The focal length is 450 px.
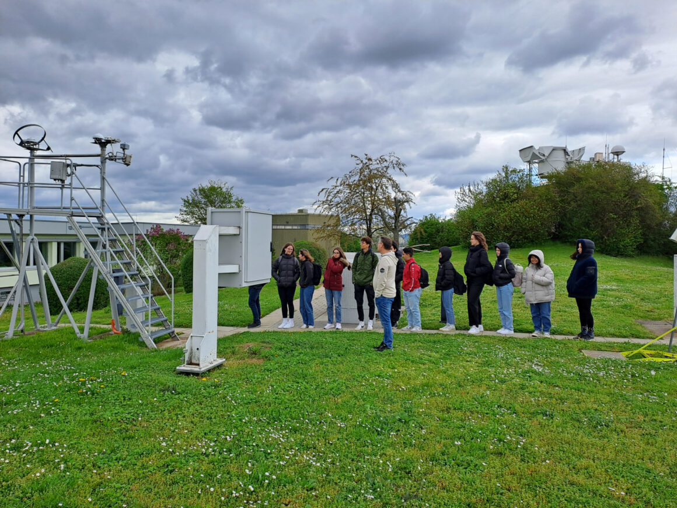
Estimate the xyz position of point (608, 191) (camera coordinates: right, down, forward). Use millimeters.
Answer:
(18351, -4226, 30516)

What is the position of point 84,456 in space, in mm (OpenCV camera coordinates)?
(-2079, 1663, 3680)

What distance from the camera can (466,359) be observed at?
7.01m

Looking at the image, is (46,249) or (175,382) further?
(46,249)

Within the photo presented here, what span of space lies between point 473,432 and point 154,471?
9.36ft

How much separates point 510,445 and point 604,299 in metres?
11.8

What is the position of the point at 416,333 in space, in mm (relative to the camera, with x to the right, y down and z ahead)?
(1610, 1646, 9273)

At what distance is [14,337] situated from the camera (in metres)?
8.77

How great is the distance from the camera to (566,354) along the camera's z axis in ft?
24.1

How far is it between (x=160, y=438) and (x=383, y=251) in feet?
15.4

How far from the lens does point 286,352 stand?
23.8ft

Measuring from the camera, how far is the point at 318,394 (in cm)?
527

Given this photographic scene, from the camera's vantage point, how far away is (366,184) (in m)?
23.7

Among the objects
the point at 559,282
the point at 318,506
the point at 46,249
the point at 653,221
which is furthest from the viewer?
the point at 653,221

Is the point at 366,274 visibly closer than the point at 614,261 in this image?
Yes

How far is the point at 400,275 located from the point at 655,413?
5454 millimetres

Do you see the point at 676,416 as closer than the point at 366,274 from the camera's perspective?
Yes

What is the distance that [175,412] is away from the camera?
4.66 m

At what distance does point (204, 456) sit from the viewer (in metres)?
3.78

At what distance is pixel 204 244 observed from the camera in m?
5.85

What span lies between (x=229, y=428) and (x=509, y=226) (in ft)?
97.3

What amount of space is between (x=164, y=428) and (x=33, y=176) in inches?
289

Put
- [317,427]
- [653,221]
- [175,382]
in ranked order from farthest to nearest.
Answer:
[653,221]
[175,382]
[317,427]
